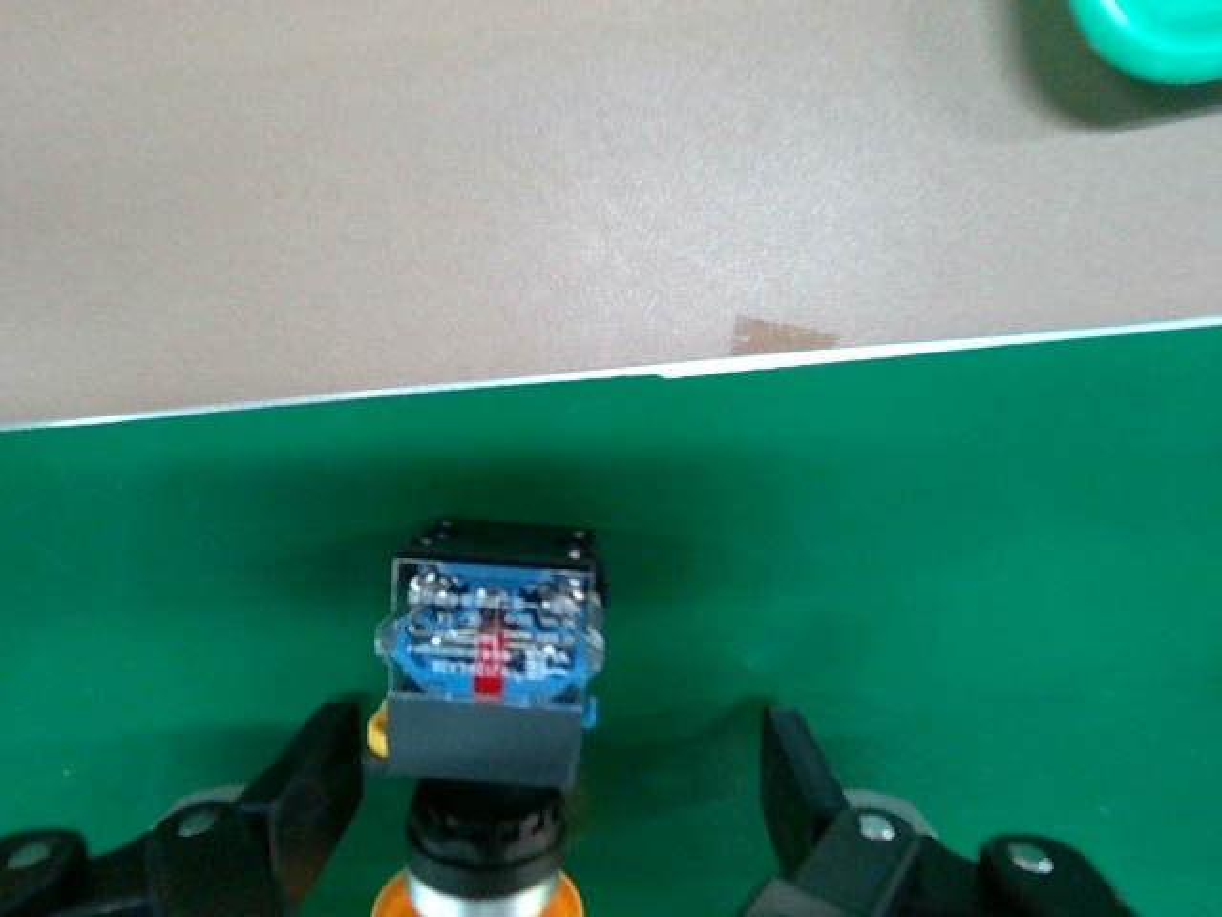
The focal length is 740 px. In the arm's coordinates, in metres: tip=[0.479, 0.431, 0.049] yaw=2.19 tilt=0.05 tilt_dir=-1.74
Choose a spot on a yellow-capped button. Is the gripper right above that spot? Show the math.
Yellow-capped button: at (489, 660)
Spot straight below the gripper: (567, 730)
Gap right in the picture ~ -0.008 m
Gap up in the picture ~ 0.030 m
Picture right, in the arm's axes = (cos(yaw), sin(yaw)) = (cos(2.19), sin(2.19)) = (-0.580, 0.814)
Picture up, in the arm's axes = (-sin(yaw), cos(yaw)) = (-0.814, -0.580)
Move = gap right * picture right + gap up * picture up = -0.008 * (-0.580, 0.814) + 0.030 * (-0.814, -0.580) = (-0.020, -0.024) m
Goal = tip + move = (0.479, 0.431) + (-0.020, -0.024) = (0.459, 0.407) m
Length of the move = sqrt((-0.020)**2 + (-0.024)**2) = 0.031 m
Lined up (within 0.02 m)? 0.031 >= 0.02, so no
